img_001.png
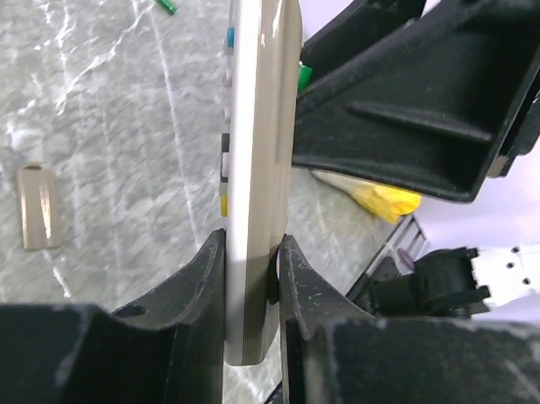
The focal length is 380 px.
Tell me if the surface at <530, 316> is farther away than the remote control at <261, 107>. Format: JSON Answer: {"answer": true}
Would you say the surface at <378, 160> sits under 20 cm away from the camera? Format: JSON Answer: {"answer": true}
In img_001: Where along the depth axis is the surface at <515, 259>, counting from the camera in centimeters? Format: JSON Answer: {"answer_cm": 42.1}
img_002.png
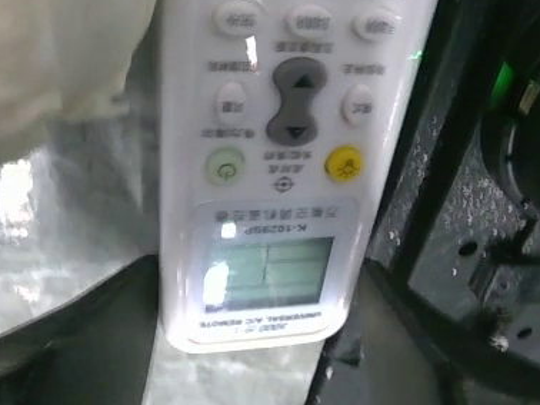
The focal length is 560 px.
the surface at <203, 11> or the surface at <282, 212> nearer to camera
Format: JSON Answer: {"answer": "surface at <203, 11>"}
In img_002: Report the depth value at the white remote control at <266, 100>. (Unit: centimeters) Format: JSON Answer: {"answer_cm": 10.3}
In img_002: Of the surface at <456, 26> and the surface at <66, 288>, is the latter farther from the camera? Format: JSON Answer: {"answer": true}
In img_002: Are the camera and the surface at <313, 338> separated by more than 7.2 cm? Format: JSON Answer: {"answer": true}
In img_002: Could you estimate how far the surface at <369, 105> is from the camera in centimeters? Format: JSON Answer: {"answer_cm": 10.8}
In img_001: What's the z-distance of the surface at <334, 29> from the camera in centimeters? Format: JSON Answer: {"answer_cm": 16.1}
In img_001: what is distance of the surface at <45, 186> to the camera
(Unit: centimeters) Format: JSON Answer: {"answer_cm": 27.0}
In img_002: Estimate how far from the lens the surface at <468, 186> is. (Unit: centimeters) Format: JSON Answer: {"answer_cm": 15.2}
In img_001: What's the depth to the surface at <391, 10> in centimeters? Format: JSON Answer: {"answer_cm": 16.1}
